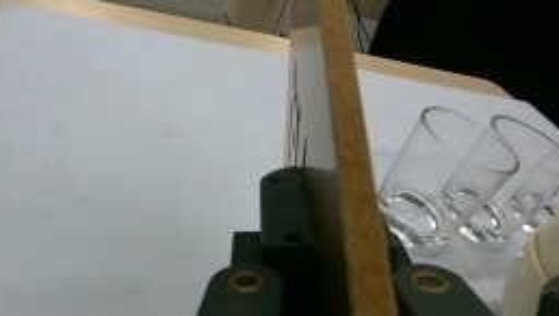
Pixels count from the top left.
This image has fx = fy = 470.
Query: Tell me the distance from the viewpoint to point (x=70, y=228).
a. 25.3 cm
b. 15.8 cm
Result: a.
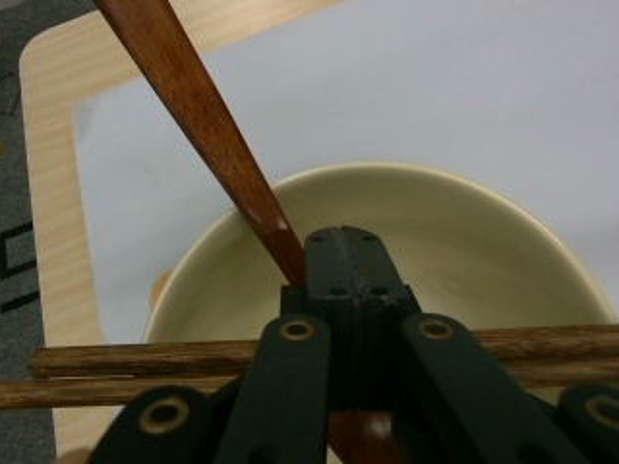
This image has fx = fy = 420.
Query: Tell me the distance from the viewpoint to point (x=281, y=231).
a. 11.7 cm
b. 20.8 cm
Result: a.
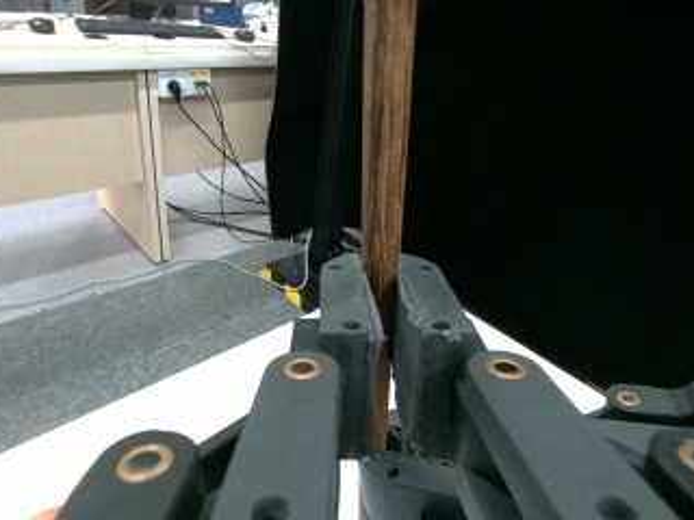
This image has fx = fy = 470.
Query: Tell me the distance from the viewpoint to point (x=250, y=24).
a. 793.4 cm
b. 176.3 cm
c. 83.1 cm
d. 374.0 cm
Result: b.
